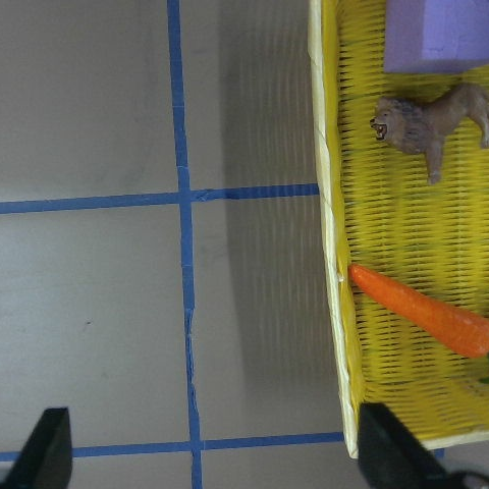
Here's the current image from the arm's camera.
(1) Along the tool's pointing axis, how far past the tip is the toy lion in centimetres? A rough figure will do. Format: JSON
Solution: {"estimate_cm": 22}
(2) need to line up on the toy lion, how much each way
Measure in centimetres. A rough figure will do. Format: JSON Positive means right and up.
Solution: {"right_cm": 17, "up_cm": 13}
